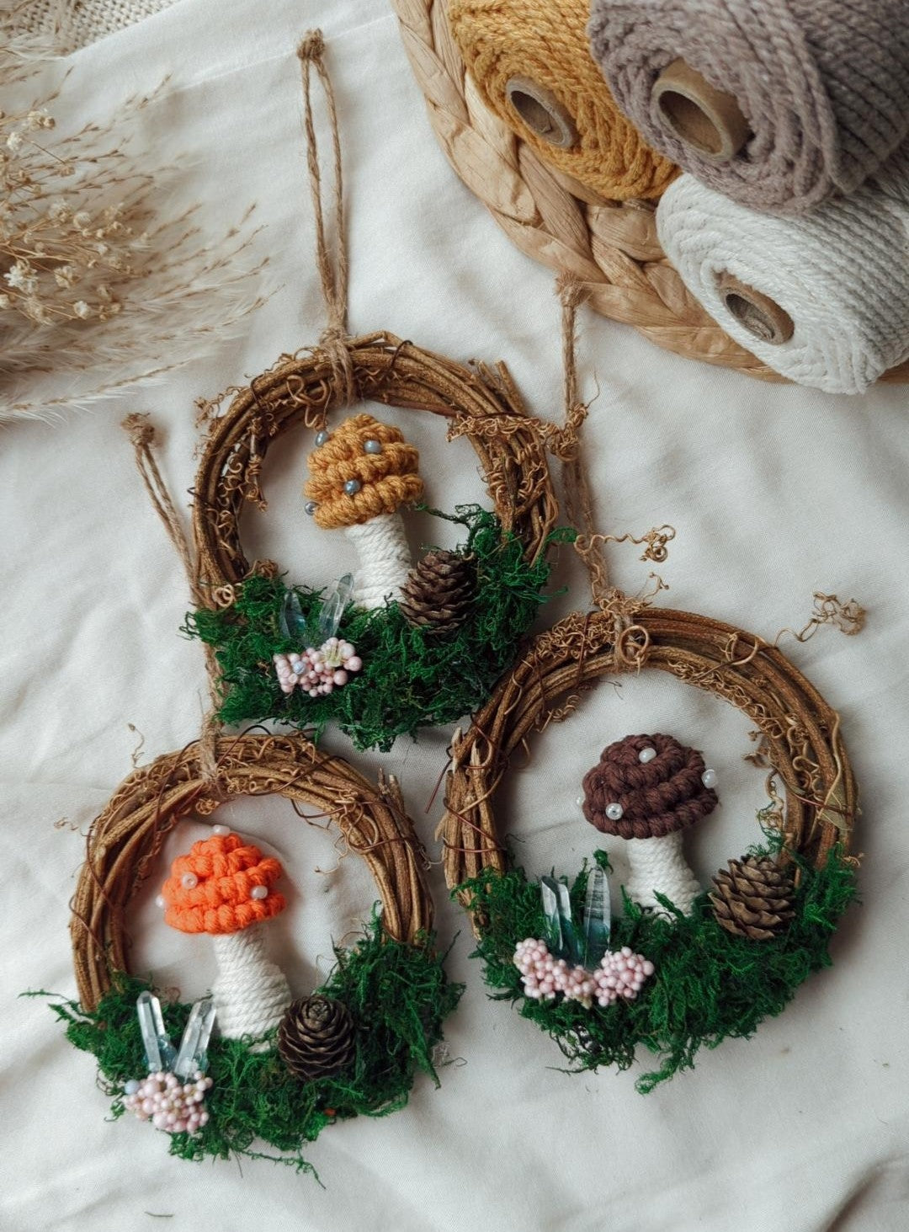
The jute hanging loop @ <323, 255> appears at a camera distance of 0.617 m.
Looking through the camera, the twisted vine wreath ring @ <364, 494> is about 0.579 m away.
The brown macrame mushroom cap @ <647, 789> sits 0.568 m from the camera.
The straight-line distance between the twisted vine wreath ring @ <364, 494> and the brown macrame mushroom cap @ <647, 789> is 0.151 m.
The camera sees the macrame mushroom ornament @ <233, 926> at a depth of 0.582 m.
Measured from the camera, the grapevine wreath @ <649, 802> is 0.564 m away.
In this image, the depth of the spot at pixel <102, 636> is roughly 0.626 m.
